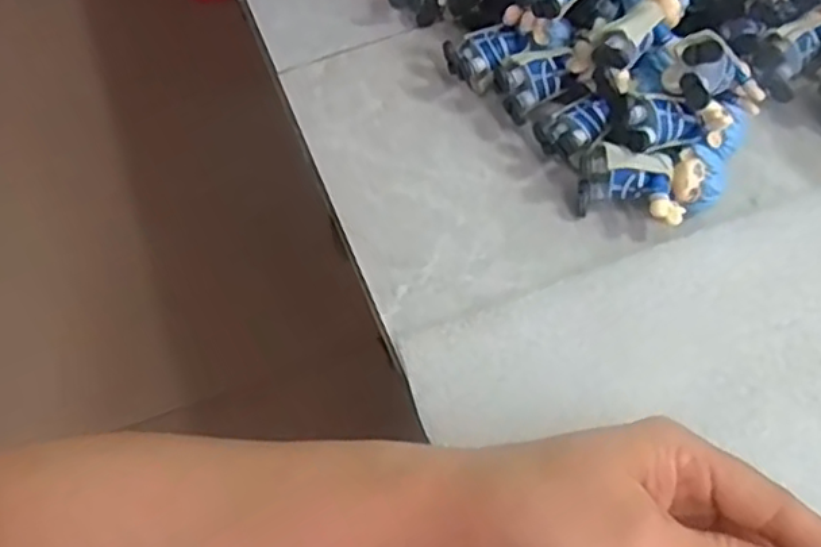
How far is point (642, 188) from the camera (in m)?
0.339
